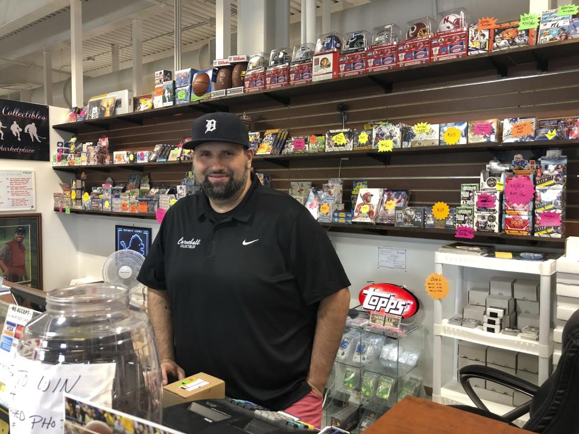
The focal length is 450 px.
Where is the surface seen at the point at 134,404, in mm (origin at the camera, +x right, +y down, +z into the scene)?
(-288, 348, 831)

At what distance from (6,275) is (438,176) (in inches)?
189

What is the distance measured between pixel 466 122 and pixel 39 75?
9993 millimetres

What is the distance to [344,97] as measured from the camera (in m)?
3.48

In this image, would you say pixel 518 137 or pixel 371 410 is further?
pixel 371 410

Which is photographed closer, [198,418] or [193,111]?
[198,418]

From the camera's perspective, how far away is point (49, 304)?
860 millimetres

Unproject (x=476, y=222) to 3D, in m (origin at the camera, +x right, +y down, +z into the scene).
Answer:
(1.10, 0.03, 2.64)

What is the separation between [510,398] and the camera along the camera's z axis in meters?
2.67

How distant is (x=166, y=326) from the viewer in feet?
6.71

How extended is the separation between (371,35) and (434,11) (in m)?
0.73

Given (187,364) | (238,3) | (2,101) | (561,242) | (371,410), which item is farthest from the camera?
(2,101)

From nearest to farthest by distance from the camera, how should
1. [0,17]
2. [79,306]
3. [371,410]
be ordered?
[79,306] → [371,410] → [0,17]

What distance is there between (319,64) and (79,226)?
4.24 meters

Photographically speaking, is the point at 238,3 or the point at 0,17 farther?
the point at 0,17

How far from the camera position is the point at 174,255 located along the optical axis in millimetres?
1909

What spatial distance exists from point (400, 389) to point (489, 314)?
864 millimetres

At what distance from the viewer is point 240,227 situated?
71.5 inches

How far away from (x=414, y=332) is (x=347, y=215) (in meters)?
0.95

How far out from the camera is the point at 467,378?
224cm

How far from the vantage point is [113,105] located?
481 centimetres

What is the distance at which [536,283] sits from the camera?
2.71 m

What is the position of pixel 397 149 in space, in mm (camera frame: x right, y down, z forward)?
(706, -439, 2926)
